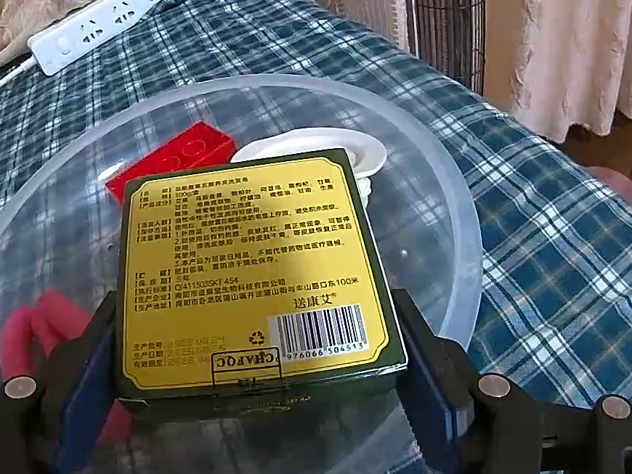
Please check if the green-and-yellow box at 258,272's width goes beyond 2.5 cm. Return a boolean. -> True
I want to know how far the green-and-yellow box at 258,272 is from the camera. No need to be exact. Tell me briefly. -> About 10 cm.
